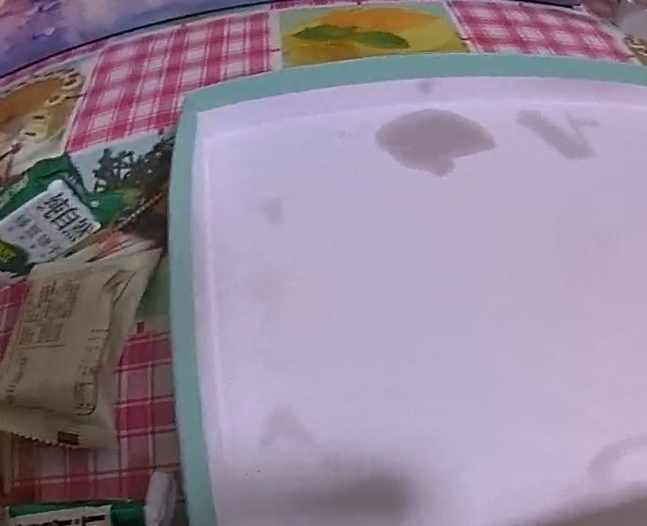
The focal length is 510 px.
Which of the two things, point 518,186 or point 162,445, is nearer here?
point 162,445

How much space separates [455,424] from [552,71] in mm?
199

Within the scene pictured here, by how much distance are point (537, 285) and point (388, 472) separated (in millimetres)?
96

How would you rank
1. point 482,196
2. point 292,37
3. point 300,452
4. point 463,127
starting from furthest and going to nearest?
point 292,37, point 463,127, point 482,196, point 300,452

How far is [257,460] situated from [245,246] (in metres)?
0.088

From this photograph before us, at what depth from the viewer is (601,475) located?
5.76 inches

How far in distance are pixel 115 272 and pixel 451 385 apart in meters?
0.140

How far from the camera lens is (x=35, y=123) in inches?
11.43

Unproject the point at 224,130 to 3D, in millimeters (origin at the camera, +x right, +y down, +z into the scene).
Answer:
(-49, -68, 246)

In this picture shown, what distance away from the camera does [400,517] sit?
145mm

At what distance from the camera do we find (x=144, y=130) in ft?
0.868

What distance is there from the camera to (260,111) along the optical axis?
24.5 cm

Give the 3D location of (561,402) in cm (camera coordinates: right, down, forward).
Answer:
(8.6, 4.7, 16.3)

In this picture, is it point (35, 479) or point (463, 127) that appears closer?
point (35, 479)

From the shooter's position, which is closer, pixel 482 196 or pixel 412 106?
pixel 482 196

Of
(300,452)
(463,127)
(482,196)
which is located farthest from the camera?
(463,127)

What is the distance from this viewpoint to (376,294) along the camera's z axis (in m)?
0.192

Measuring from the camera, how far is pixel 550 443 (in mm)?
154

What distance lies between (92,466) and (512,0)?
404 mm

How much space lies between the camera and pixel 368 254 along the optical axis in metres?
0.202

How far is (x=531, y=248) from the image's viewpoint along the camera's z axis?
201 mm

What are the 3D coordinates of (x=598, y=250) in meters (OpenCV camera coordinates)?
(0.118, -0.011, 0.200)

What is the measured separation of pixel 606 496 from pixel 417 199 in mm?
142
